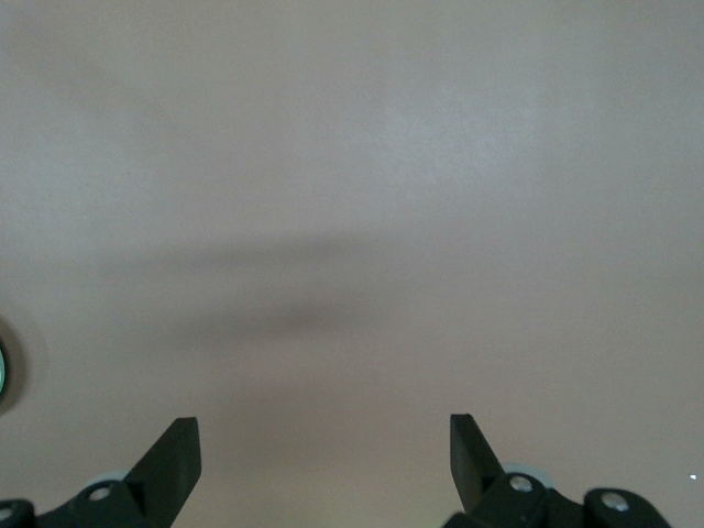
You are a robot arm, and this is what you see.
Depth to pixel (541, 141), please.

560 mm

Distance of pixel (166, 512) relative to pixel (163, 341)?

565 mm

Of pixel (527, 470) and pixel (166, 512), which one is farther from the camera?

Pixel (527, 470)

How much distance separates the camera from pixel (163, 341)?

639 mm

Could you estimate how far pixel (437, 281) is from the camera?

601 mm

Estimate how far from the lens pixel (428, 189) is.

579 mm

So how far away from us is pixel (604, 339) in this picture?

604 mm

